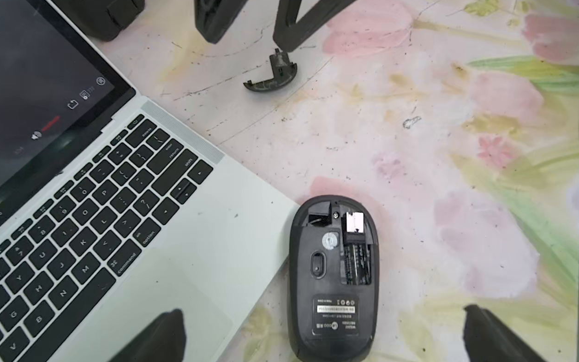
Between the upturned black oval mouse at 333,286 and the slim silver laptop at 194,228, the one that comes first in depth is the upturned black oval mouse.
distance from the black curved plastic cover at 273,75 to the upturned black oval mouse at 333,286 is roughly 20 centimetres
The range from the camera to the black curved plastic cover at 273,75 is 31 centimetres.
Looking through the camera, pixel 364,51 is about 30 centimetres away.
